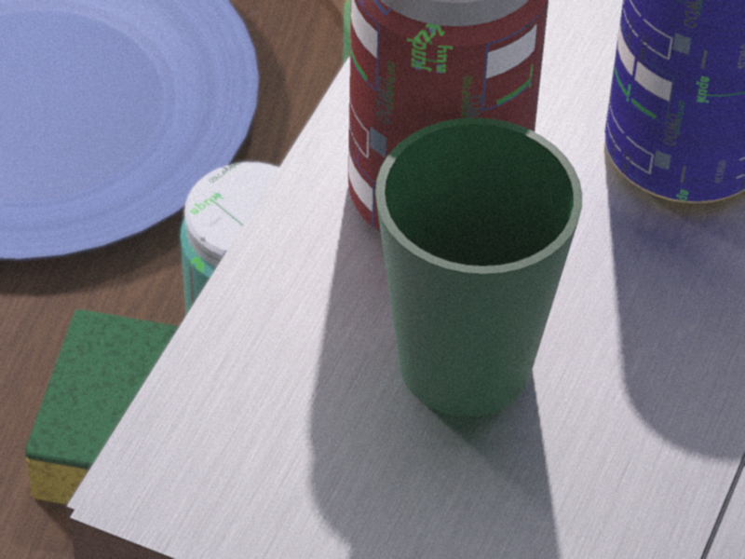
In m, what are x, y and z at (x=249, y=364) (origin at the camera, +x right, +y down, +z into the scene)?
(-0.045, 0.031, 0.873)

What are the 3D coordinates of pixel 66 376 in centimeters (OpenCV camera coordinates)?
(-15.3, 4.9, 118.8)

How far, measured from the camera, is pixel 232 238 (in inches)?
45.87

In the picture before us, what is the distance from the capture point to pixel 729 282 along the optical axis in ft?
2.959

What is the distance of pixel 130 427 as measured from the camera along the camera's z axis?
33.61 inches

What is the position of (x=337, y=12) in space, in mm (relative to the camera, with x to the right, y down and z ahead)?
(-21, -159, 1415)

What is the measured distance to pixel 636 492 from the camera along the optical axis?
840mm

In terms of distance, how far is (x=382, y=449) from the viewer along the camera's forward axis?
850mm

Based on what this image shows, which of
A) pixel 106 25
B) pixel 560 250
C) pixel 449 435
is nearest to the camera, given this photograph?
pixel 560 250

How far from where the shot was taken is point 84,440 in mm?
1164

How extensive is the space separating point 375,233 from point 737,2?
0.169m

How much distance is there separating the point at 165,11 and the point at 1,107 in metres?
0.115

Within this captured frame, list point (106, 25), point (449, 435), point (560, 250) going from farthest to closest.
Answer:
point (106, 25) → point (449, 435) → point (560, 250)

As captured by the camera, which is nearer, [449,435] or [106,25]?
[449,435]

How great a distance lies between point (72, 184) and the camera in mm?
1319

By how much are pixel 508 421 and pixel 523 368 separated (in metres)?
0.023

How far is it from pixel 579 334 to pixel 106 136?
0.521m

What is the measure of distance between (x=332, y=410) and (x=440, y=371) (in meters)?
0.047

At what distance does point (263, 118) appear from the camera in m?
1.359

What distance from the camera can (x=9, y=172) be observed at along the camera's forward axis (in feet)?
4.341

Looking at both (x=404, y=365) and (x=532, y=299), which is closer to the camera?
(x=532, y=299)

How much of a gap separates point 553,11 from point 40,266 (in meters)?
0.403
